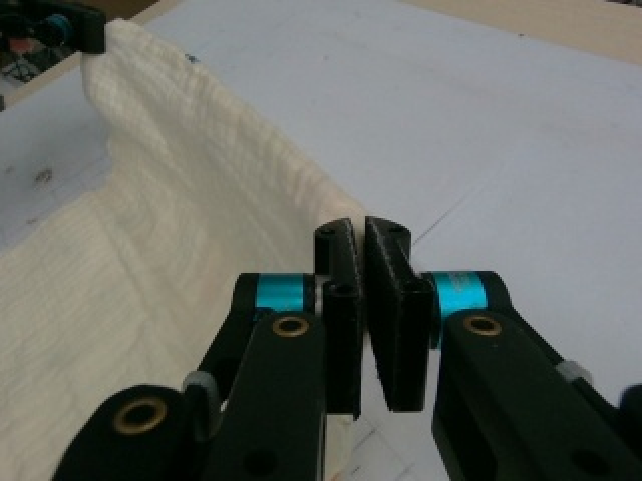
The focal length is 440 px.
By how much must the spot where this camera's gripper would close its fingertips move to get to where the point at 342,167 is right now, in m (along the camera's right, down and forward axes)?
(0.007, -0.054, 0.169)

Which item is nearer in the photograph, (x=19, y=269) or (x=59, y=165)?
(x=19, y=269)

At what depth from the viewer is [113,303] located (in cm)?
26.3

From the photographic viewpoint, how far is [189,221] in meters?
0.272

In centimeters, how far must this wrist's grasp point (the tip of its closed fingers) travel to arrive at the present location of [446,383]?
4.6

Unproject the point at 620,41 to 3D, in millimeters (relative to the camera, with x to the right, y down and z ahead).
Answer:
(196, -131, 287)

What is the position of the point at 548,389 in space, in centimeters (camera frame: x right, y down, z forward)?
(2.9, 1.9, 5.6)

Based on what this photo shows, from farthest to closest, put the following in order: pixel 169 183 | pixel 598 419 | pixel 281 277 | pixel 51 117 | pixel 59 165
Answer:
1. pixel 51 117
2. pixel 59 165
3. pixel 169 183
4. pixel 281 277
5. pixel 598 419

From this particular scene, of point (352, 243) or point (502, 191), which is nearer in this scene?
point (352, 243)

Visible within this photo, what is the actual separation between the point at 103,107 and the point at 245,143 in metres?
0.158

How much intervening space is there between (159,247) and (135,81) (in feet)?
0.344

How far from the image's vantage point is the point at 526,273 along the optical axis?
0.207 meters

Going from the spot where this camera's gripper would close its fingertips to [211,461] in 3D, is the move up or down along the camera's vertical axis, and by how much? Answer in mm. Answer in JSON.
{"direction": "down", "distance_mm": 17}

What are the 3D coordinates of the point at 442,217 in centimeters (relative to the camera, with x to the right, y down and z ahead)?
(6.6, -1.3, 23.8)

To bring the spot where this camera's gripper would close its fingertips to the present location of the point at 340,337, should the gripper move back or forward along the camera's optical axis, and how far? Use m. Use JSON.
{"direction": "back", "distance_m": 0.034}

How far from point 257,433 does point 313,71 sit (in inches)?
13.60

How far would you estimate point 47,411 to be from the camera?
230 millimetres

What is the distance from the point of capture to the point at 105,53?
277 millimetres

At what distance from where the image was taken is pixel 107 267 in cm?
28.2

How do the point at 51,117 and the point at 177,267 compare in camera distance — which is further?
the point at 51,117

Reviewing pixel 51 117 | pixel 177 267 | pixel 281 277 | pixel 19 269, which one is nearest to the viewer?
pixel 281 277

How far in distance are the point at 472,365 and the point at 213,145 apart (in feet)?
0.602

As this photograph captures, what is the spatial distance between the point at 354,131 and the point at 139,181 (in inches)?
6.17

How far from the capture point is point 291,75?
36.2cm

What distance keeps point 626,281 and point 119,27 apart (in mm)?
310

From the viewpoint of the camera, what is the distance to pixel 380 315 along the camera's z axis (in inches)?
3.53

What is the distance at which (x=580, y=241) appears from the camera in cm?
21.0
